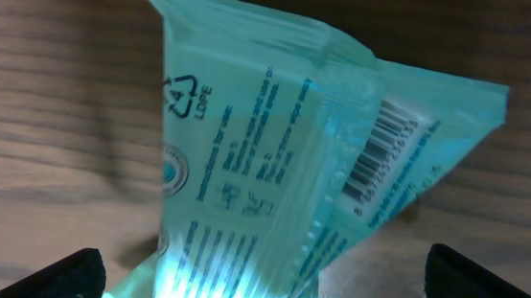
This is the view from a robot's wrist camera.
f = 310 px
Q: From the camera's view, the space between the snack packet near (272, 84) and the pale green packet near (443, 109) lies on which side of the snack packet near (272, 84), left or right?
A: Right.
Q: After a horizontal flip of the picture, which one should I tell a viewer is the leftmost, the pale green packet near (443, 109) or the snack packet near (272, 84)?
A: The pale green packet.
